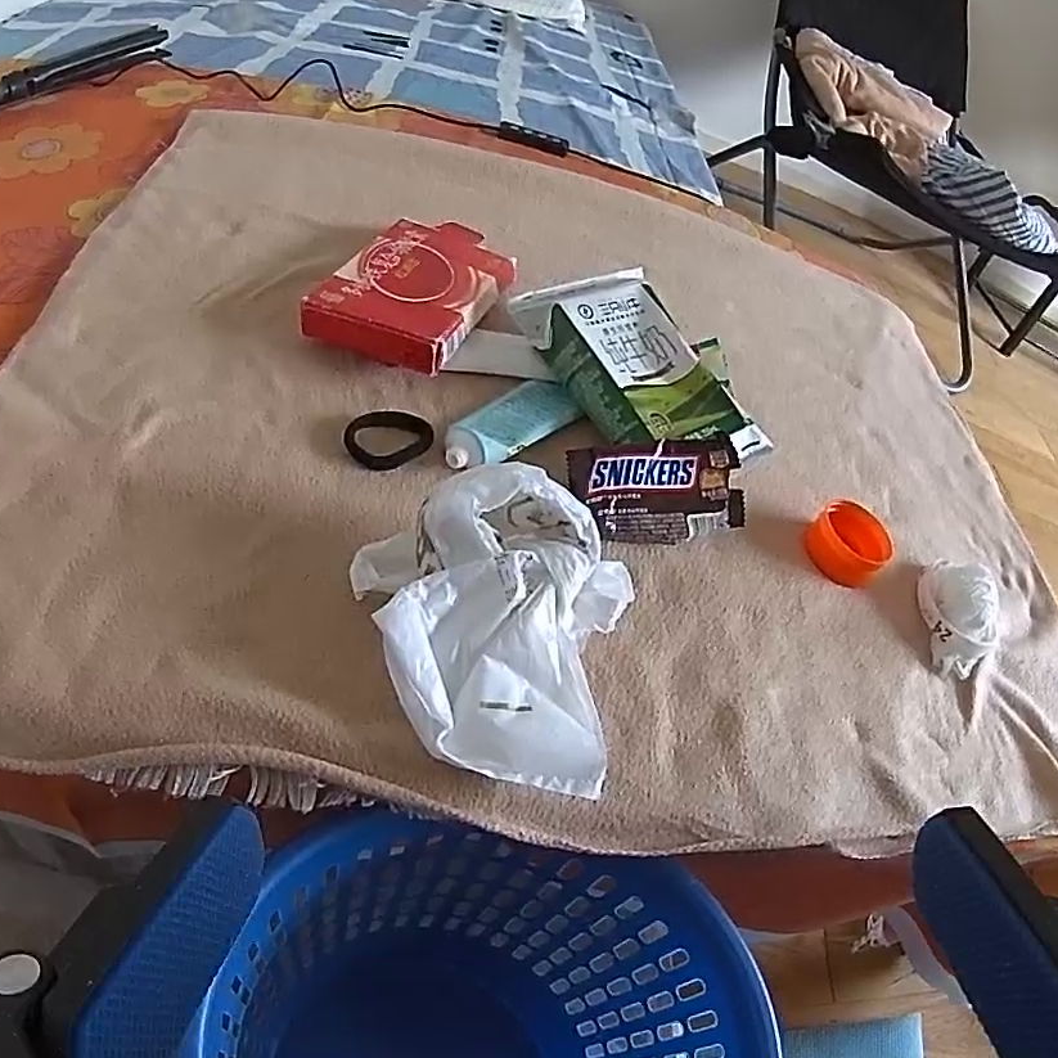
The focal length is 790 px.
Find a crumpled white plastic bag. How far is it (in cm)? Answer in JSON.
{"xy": [495, 635], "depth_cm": 27.7}
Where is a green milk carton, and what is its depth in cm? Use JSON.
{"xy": [630, 368], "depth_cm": 39.8}
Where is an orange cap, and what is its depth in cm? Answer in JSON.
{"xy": [851, 541], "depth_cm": 42.1}
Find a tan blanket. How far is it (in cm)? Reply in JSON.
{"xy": [167, 494], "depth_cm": 28.9}
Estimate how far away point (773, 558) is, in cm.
39.5
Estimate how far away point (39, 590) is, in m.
0.246
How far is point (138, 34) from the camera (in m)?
0.524
